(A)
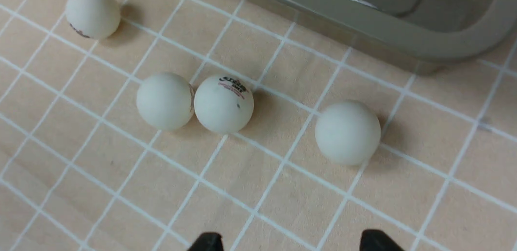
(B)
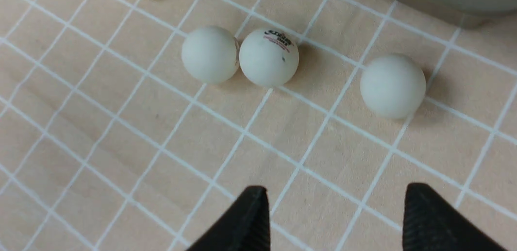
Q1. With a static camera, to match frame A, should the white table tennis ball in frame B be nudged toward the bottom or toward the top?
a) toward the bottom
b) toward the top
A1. a

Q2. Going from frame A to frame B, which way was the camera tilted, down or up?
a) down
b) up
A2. a

